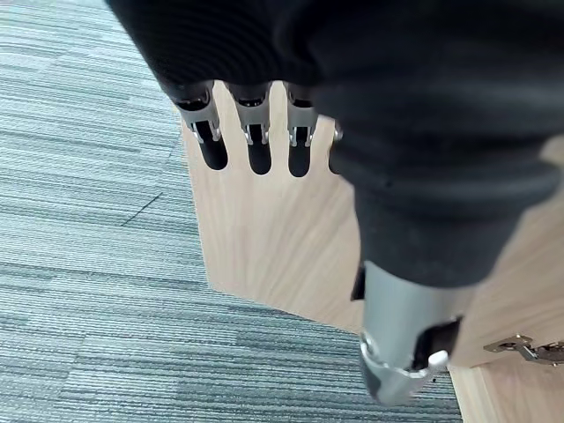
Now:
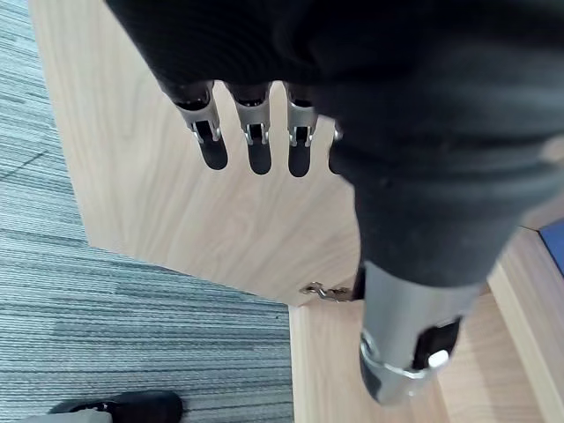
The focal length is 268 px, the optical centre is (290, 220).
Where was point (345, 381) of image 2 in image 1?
out of view
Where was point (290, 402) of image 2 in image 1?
out of view
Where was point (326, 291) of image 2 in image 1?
[535, 348]
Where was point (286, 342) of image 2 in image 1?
[456, 418]
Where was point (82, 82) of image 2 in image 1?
hidden
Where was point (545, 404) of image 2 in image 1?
out of view
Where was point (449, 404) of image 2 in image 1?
out of view
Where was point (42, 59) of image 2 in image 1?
hidden
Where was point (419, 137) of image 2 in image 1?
on the gripper
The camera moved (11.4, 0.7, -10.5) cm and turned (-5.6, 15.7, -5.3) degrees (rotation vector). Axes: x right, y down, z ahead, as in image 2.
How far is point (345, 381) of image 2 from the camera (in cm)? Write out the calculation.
Match in image 1: out of view, so can't triangulate
Estimated depth ≈ 55.8 cm
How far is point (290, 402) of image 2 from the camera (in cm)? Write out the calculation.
Match in image 1: out of view, so can't triangulate
Estimated depth ≈ 55.6 cm
